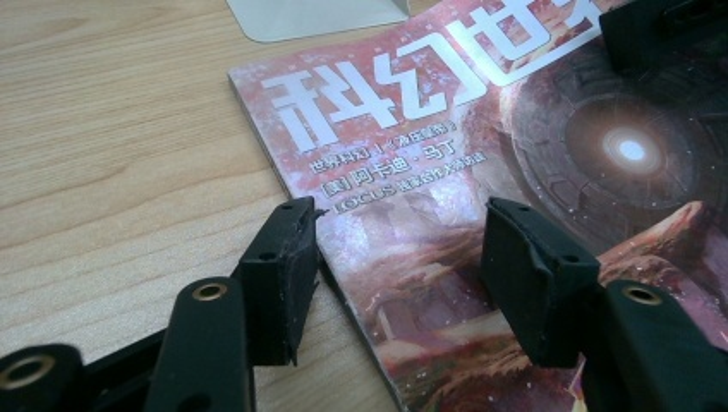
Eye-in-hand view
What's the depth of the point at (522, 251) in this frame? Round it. 0.08m
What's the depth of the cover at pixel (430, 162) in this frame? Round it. 0.13m
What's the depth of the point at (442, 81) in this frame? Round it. 0.15m
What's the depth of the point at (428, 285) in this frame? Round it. 0.10m
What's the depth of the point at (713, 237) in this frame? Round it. 0.12m
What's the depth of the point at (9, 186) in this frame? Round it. 0.11m
